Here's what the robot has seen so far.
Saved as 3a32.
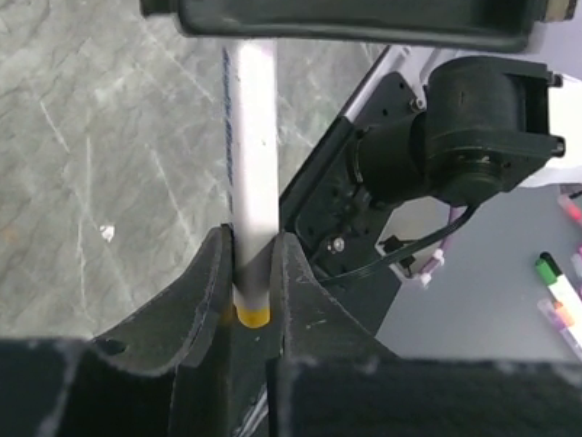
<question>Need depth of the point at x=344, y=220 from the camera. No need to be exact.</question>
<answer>42 cm</answer>
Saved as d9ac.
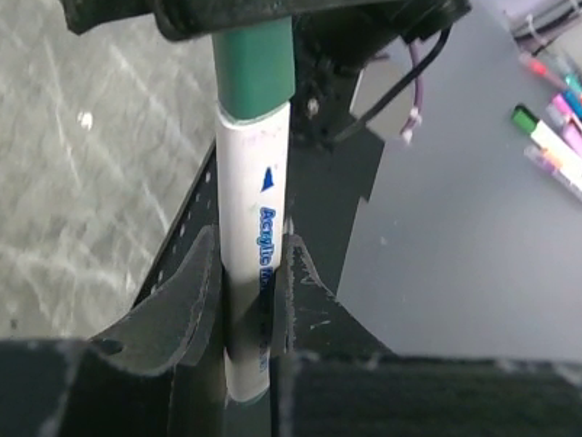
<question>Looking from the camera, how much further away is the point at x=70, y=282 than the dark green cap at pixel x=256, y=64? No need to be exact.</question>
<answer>21 cm</answer>
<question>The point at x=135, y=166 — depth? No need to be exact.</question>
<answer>33 cm</answer>
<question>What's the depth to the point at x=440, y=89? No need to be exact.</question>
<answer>55 cm</answer>
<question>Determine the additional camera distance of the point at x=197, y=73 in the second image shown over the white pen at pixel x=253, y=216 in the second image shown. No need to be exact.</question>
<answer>28 cm</answer>
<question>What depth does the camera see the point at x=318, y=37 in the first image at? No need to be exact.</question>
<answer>12 cm</answer>
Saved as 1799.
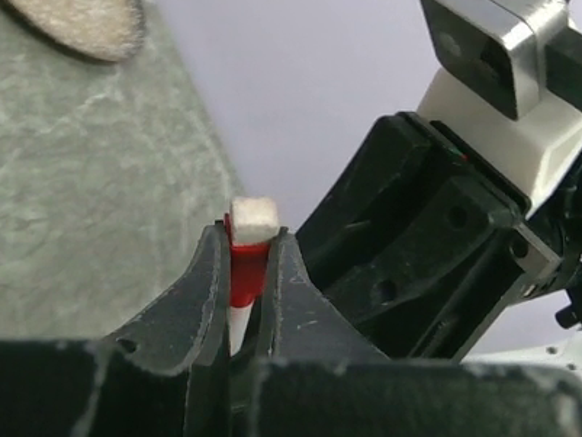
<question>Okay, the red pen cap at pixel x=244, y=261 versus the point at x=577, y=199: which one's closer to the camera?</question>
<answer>The red pen cap at pixel x=244, y=261</answer>
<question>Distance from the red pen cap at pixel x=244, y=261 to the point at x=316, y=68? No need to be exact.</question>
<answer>67 cm</answer>
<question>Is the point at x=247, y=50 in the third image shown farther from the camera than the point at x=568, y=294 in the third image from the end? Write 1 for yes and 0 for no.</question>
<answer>1</answer>
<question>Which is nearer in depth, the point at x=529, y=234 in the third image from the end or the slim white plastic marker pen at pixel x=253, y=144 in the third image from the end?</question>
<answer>The slim white plastic marker pen at pixel x=253, y=144 in the third image from the end</answer>
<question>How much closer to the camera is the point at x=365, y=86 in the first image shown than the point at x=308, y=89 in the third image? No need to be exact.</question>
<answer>28 cm</answer>
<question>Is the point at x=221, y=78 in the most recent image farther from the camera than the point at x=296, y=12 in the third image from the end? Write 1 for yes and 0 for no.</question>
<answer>1</answer>
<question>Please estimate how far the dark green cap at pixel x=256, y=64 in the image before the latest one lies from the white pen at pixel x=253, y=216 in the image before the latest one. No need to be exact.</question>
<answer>3 cm</answer>
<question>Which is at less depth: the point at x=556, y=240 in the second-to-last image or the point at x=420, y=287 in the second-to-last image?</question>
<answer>The point at x=420, y=287 in the second-to-last image</answer>
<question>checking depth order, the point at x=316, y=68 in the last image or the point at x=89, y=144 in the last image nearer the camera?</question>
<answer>The point at x=89, y=144 in the last image</answer>
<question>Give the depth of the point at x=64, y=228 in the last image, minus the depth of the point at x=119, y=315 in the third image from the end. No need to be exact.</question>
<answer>14 cm</answer>
